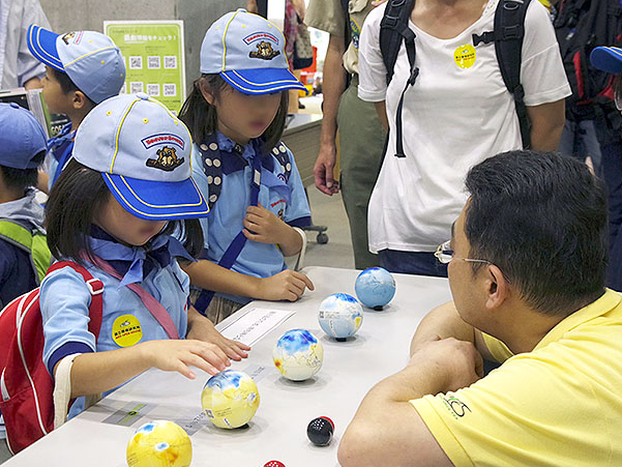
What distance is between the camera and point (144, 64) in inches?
149

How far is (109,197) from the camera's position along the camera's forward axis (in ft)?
5.44

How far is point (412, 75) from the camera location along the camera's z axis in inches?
88.0

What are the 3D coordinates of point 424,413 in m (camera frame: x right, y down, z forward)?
(0.17, 0.27, 1.16)

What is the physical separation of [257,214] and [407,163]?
18.7 inches

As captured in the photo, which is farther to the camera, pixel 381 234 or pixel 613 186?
pixel 613 186

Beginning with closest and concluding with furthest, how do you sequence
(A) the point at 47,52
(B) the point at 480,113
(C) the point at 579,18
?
(B) the point at 480,113, (A) the point at 47,52, (C) the point at 579,18

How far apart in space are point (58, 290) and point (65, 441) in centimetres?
35

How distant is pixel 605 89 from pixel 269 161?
2.10 meters

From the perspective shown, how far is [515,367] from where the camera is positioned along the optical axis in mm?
1166

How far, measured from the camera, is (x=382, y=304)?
2005mm

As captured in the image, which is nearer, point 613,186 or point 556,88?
point 556,88

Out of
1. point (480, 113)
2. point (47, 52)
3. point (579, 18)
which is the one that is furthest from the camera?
point (579, 18)

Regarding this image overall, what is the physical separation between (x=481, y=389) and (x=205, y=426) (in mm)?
500

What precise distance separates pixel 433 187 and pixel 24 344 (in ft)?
3.92

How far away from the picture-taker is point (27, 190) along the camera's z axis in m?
2.62

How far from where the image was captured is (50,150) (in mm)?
2842

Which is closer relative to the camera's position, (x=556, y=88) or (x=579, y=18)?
(x=556, y=88)

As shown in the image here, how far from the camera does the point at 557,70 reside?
88.2 inches

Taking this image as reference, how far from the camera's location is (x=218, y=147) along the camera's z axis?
2.24 m

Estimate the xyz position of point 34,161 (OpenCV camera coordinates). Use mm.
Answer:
(-929, -244, 2598)

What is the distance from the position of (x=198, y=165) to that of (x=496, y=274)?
114 centimetres

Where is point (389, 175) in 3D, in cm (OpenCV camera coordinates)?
(24, -18, 236)
